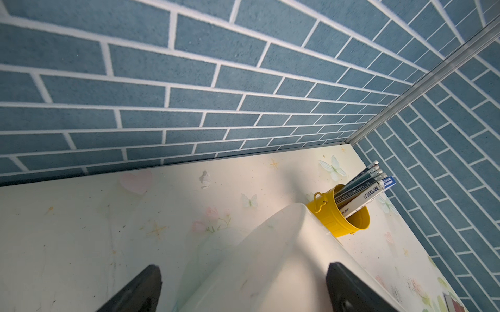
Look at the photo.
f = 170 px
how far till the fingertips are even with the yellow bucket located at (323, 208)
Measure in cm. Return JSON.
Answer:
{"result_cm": 22.8}
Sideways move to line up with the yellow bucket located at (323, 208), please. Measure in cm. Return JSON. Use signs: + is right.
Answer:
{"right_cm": 16.7}
